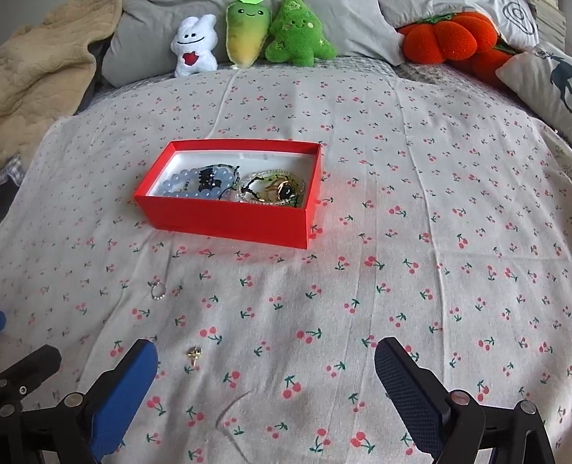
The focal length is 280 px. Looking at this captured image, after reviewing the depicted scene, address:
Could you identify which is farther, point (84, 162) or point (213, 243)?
point (84, 162)

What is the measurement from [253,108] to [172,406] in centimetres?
42.1

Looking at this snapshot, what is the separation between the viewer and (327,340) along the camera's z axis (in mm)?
196

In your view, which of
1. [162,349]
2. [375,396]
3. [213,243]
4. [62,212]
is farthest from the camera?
[62,212]

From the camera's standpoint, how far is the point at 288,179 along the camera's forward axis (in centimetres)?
26.5

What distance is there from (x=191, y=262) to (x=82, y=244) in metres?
0.162

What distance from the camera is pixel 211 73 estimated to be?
1.627ft

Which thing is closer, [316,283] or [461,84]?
[316,283]

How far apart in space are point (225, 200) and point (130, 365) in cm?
19.5

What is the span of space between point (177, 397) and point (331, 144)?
343 mm

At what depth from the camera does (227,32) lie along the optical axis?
0.537 metres

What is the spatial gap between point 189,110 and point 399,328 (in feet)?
1.511

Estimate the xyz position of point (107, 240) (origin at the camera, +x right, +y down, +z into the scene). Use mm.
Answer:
(-208, 4, 276)

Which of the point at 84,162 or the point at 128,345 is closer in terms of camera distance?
the point at 128,345

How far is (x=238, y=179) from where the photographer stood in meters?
0.273

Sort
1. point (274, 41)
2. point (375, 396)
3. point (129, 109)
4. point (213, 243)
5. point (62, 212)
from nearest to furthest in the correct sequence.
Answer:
point (375, 396) → point (213, 243) → point (62, 212) → point (129, 109) → point (274, 41)

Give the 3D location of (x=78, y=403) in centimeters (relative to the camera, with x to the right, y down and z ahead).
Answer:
(-6.0, 4.8, 5.1)

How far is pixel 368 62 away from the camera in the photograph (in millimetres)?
625

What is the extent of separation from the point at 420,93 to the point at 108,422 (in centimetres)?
57.5

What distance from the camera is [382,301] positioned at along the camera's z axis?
0.213 meters

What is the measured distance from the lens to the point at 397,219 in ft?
0.899

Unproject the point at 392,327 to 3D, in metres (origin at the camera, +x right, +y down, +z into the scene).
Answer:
(0.086, 0.074, 0.199)

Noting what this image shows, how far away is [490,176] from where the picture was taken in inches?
12.30
